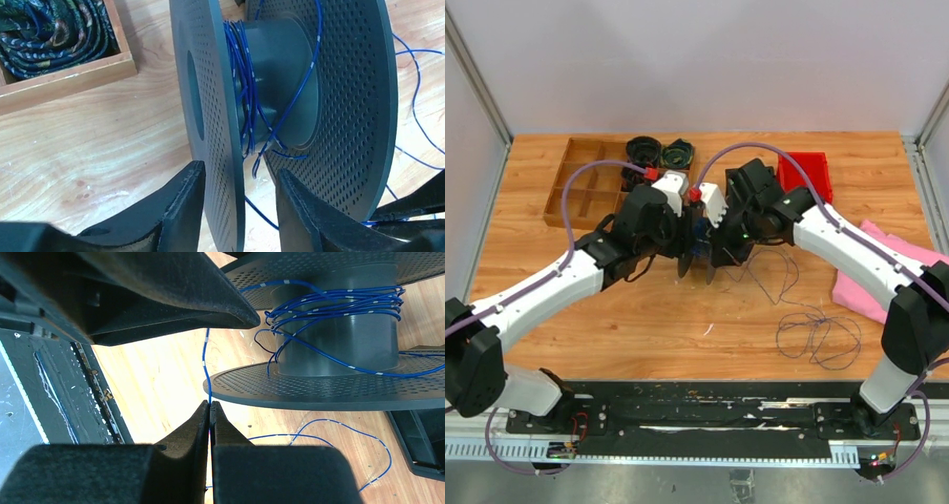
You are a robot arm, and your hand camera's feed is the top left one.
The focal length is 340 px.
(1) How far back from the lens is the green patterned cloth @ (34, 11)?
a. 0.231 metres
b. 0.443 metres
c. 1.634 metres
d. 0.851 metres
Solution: a
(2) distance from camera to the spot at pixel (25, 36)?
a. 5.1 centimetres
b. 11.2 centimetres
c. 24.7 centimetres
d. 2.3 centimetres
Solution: c
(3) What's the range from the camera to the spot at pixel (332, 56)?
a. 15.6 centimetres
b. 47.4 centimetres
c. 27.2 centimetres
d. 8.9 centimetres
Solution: a
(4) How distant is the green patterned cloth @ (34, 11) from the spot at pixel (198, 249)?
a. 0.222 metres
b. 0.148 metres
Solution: a
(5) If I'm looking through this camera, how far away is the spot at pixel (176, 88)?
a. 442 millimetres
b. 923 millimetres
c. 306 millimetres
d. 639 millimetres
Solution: c
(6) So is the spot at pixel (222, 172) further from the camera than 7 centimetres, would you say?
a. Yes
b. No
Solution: a
